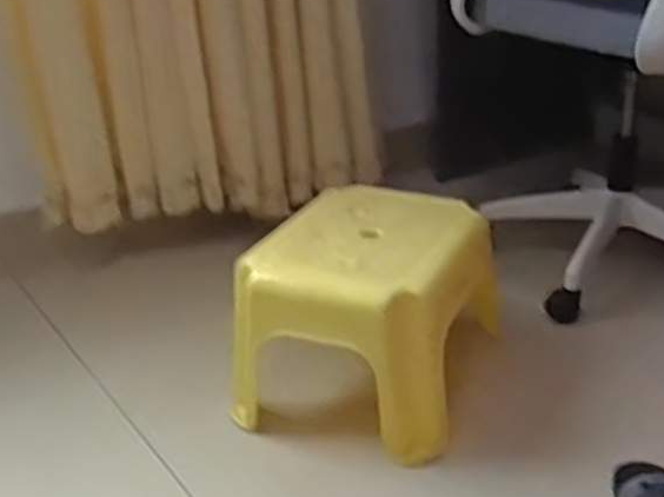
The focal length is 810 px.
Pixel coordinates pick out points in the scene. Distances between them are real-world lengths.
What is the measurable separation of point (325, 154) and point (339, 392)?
0.79m

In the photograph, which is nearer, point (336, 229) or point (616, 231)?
point (336, 229)

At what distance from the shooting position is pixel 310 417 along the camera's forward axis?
1.15 meters

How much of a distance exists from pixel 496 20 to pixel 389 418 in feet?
2.31

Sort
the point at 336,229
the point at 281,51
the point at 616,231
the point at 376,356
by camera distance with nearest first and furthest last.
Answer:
the point at 376,356, the point at 336,229, the point at 616,231, the point at 281,51

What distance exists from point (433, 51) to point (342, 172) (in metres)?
0.44

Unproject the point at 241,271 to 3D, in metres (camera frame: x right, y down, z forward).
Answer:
(-0.113, 0.033, 1.107)

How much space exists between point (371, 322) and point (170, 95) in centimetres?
76.6

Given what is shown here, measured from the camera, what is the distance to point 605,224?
59.96 inches

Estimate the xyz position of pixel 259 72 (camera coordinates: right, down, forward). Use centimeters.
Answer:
(-12.7, -33.0, 164.6)

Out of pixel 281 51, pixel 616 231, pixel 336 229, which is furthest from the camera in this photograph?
pixel 281 51

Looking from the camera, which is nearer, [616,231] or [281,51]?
[616,231]

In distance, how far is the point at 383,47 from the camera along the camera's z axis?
2.01 m

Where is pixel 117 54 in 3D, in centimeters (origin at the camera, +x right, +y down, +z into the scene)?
(-36.1, -33.0, 155.7)

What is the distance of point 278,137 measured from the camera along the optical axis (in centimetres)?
171.5

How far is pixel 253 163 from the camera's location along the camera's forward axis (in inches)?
66.65

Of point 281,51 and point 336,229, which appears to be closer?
point 336,229

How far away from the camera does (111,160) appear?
160.0 cm

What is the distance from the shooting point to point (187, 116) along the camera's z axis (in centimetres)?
162.2

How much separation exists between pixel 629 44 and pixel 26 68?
1007 millimetres

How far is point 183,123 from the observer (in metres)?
1.62

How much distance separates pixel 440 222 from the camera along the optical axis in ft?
4.00

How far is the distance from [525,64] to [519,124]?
0.541 feet
